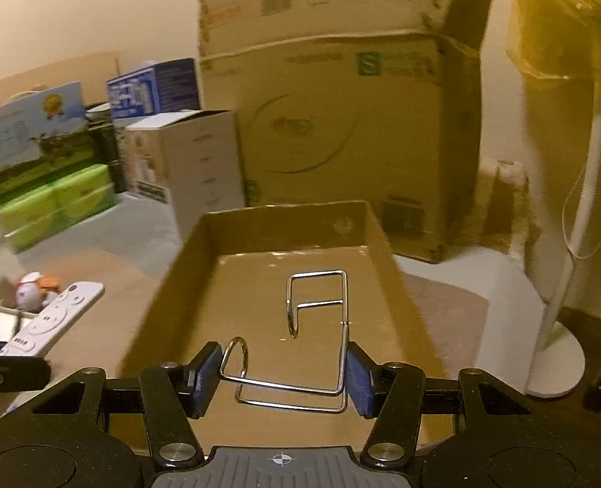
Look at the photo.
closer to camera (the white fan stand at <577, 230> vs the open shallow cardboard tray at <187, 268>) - the open shallow cardboard tray
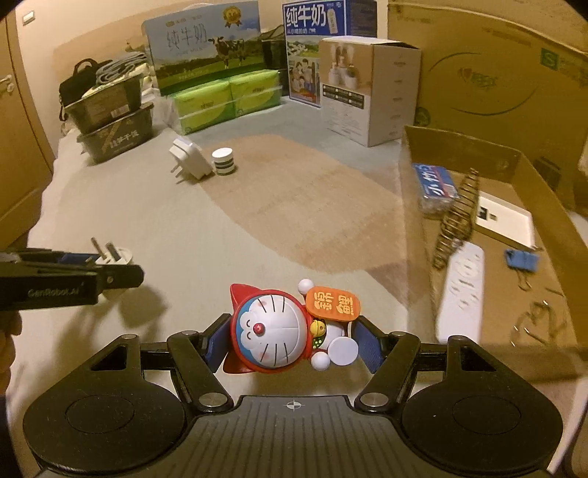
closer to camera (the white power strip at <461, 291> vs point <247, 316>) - point <247, 316>
